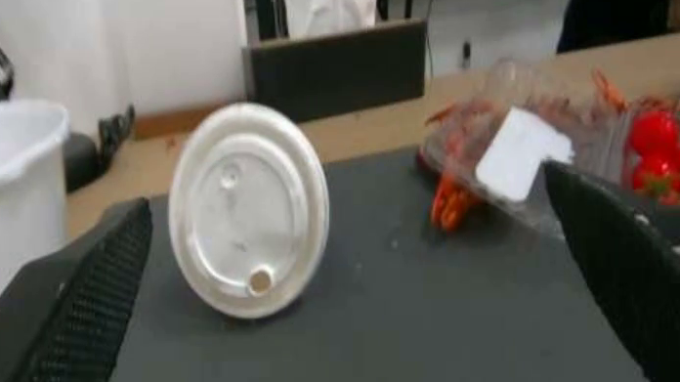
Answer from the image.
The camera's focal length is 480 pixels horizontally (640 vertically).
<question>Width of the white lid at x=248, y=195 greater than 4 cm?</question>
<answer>yes</answer>
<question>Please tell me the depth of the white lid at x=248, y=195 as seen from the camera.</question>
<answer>It's roughly 245 mm from the lens.</answer>
